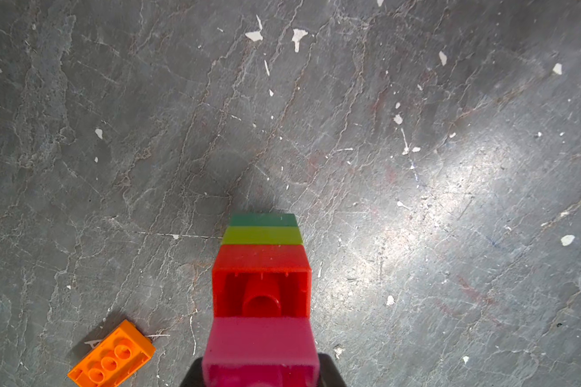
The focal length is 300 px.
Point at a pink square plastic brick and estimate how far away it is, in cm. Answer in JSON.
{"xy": [260, 358], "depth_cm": 7.0}
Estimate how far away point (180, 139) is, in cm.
18.4
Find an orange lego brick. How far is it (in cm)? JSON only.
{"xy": [125, 350], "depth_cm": 22.3}
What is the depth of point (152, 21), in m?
0.17
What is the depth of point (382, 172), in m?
0.18
